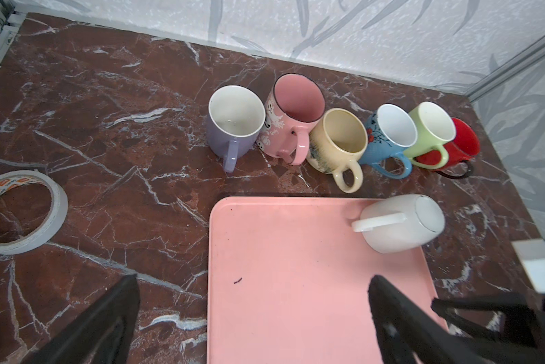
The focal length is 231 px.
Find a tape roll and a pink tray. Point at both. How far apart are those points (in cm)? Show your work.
Tape roll: pixel (12, 211), depth ~ 29.2 cm
Pink tray: pixel (284, 292), depth ~ 33.6 cm
Offset across the image ~ 37.0 cm
Depth offset = 33.6 - 29.2 = 4.4 cm
Straight-line distance = sqrt(offset across the image**2 + depth offset**2) = sqrt(37.0**2 + 4.4**2) = 37.3 cm
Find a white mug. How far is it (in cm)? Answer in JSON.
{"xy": [398, 221], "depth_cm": 34.3}
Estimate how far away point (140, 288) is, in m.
0.29
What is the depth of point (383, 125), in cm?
41.8
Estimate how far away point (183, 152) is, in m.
0.39
